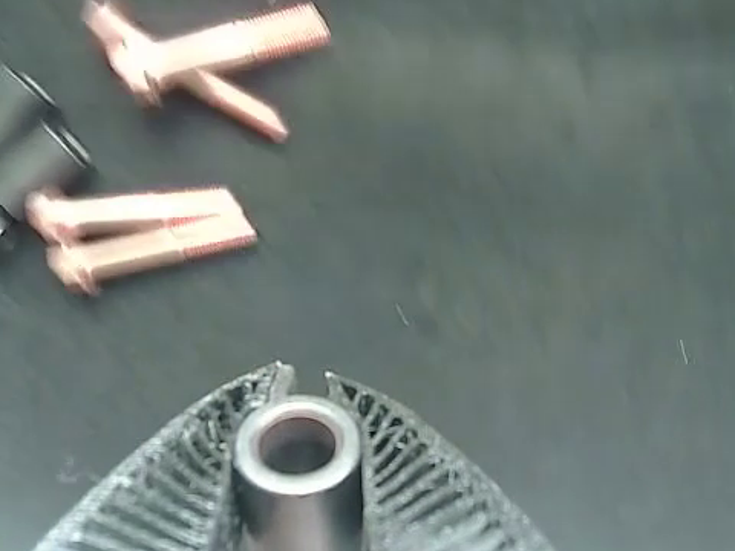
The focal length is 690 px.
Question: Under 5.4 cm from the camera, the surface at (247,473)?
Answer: No

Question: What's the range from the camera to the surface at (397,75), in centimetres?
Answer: About 26.6 cm

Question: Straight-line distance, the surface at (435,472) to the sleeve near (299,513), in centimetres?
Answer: About 2.1 cm

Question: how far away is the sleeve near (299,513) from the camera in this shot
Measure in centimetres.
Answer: About 10.0 cm

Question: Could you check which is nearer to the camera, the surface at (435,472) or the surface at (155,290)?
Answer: The surface at (435,472)

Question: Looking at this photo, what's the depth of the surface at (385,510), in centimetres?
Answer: About 9.6 cm

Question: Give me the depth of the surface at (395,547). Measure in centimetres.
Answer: About 9.0 cm

